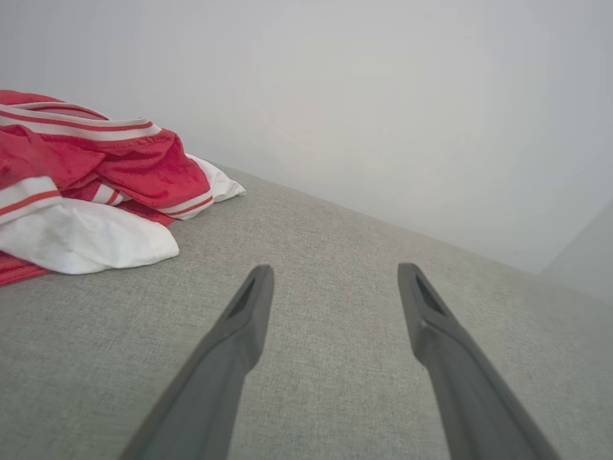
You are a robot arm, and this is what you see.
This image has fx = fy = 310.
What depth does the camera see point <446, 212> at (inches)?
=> 25.0
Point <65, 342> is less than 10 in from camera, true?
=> Yes.
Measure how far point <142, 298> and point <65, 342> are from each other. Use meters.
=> 0.048
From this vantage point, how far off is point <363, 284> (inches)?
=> 11.8
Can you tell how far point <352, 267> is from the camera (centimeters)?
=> 31.5
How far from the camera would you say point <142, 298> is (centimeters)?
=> 23.0
